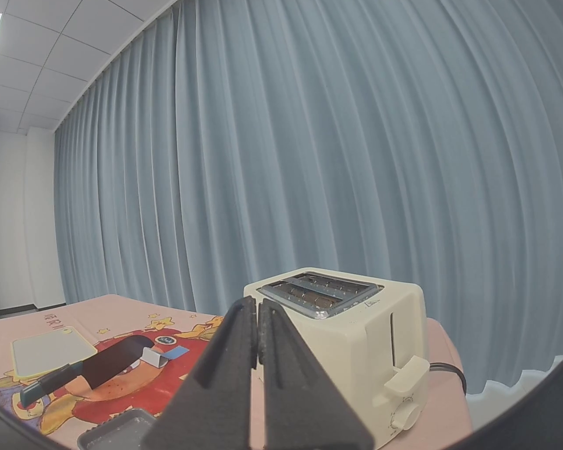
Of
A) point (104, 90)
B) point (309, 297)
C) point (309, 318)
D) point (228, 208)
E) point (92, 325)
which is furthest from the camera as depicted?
point (104, 90)

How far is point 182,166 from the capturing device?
122.7cm

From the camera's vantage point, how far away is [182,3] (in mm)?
1180

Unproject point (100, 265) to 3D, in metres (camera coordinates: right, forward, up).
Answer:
(-1.755, 1.857, -0.468)

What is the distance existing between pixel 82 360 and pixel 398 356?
17.36 inches

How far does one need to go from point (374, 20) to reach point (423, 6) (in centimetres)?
25.9

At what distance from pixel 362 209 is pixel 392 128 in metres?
0.360

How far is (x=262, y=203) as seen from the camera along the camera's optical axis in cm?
108.5

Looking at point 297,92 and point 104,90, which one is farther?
point 104,90

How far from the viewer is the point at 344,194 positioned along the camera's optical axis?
94.8 cm

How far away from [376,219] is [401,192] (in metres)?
0.149

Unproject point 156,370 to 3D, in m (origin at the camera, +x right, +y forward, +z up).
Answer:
(-0.222, 0.360, -0.282)

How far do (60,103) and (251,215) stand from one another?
3346mm

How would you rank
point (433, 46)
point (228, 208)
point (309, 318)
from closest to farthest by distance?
point (309, 318)
point (433, 46)
point (228, 208)

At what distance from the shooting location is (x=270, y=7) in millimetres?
942

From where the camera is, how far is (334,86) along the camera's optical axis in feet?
2.937

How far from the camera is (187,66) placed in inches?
47.00

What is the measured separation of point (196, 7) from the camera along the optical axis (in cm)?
110.9

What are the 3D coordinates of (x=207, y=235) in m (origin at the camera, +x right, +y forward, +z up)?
(-0.416, 1.259, -0.069)

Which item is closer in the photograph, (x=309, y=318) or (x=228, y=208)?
(x=309, y=318)

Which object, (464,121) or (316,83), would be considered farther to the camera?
(316,83)

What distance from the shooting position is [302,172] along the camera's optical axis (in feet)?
3.262

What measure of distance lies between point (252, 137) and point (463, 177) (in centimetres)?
95.9
